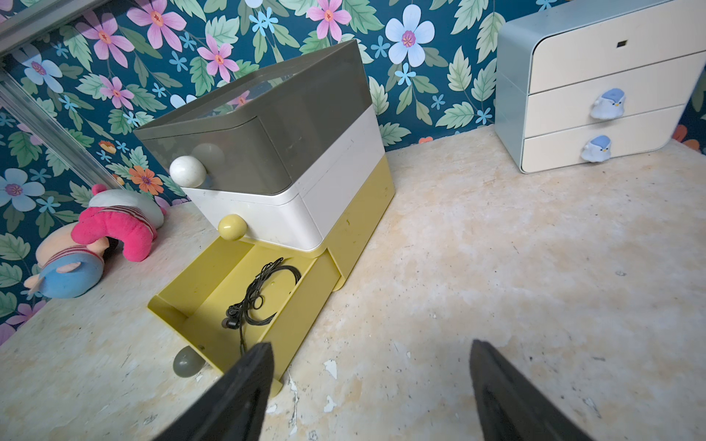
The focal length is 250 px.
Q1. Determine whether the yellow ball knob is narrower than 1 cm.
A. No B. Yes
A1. A

